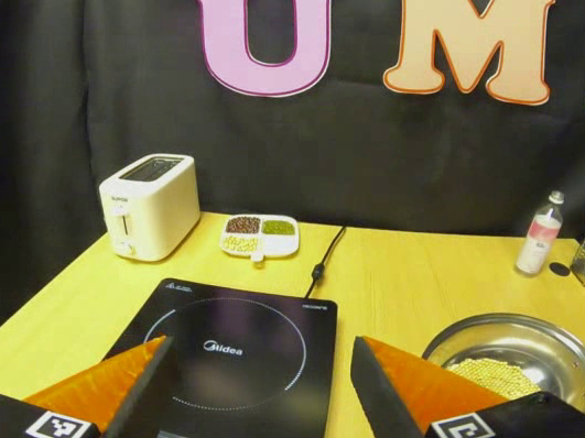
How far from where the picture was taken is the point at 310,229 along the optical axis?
0.752 m

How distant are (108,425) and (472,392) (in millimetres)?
118

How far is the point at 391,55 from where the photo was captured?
22.32 inches

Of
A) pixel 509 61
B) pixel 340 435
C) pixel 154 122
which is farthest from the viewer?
pixel 154 122

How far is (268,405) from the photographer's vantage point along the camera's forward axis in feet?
1.031

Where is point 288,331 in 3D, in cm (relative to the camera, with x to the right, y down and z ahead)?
(-0.4, 16.1, 42.0)

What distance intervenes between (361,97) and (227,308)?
48.2 cm

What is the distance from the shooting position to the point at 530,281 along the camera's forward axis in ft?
1.914

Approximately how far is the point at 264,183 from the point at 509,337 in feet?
1.854

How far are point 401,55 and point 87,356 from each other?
74.2cm

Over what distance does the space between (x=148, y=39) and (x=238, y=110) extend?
283 mm

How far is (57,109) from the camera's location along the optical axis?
64.7 cm

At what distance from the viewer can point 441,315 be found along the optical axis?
0.514 metres

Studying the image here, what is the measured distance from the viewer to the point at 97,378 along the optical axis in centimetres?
10.3

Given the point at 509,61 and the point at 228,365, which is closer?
the point at 228,365

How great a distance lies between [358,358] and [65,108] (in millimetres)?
846

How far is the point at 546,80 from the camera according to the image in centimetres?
52.2

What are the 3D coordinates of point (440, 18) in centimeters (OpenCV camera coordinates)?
(28.1, -40.6, 50.3)

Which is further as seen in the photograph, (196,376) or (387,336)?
(387,336)

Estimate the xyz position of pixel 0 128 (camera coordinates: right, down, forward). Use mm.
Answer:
(-610, -203, 525)

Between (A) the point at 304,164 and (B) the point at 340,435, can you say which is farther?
(A) the point at 304,164

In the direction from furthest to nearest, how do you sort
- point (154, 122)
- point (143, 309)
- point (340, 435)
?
point (154, 122)
point (143, 309)
point (340, 435)

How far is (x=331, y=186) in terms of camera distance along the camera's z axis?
0.721 metres
